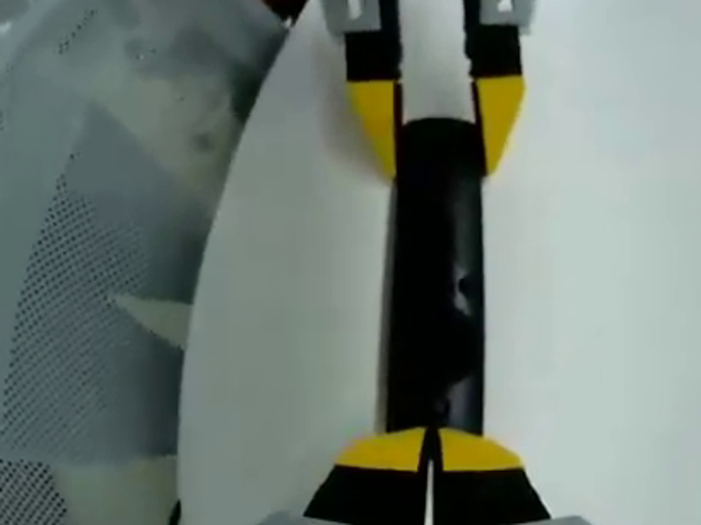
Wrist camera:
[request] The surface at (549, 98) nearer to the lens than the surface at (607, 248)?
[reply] no
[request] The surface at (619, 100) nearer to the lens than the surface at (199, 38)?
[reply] yes
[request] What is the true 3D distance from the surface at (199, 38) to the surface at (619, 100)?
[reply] The estimated distance from the surface at (619, 100) to the surface at (199, 38) is 277 millimetres.
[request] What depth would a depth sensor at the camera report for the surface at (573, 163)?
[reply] The estimated depth of the surface at (573, 163) from the camera is 154 millimetres.
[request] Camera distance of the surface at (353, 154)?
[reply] From the lens, the surface at (353, 154) is about 182 millimetres away.
